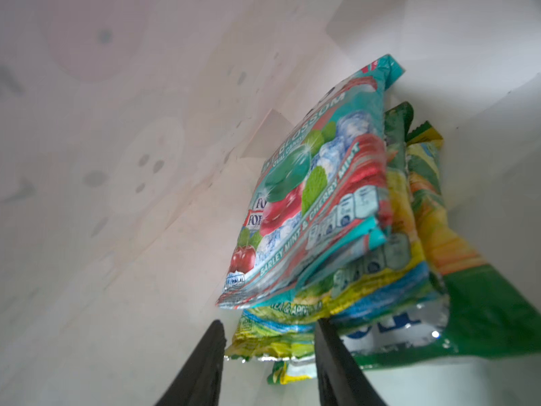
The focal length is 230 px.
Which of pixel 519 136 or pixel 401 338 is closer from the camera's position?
pixel 401 338

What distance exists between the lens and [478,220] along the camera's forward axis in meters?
0.135

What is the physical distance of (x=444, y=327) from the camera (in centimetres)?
8.1

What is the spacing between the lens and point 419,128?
157 mm

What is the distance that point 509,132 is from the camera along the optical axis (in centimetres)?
13.0

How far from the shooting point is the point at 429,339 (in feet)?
0.277

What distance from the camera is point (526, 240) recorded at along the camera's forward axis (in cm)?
11.7

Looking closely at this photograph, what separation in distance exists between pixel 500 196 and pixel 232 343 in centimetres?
18.4

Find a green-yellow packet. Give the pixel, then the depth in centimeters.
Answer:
(266,346), 12.7 centimeters

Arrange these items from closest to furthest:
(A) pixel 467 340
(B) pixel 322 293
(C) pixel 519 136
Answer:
(A) pixel 467 340
(B) pixel 322 293
(C) pixel 519 136

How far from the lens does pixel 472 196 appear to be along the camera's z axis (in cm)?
13.9

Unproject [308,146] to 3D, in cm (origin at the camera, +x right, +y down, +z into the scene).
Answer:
(2.4, -3.3, 14.4)

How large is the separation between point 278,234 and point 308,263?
0.145 feet

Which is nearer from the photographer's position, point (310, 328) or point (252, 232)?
point (310, 328)

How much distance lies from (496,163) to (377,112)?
0.083 meters

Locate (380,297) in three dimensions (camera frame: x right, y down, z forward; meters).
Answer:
(0.038, 0.031, 0.079)

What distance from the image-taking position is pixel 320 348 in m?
0.084

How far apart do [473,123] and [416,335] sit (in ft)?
0.434
